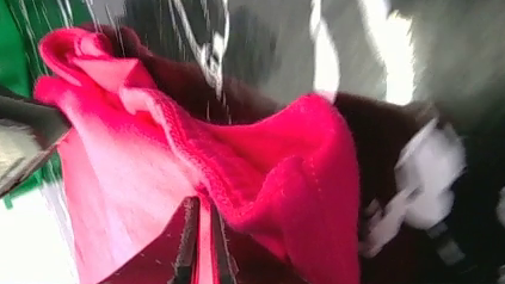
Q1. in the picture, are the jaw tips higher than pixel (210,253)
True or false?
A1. true

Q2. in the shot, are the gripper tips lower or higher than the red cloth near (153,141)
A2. lower

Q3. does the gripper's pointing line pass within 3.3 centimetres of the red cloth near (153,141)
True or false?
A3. true

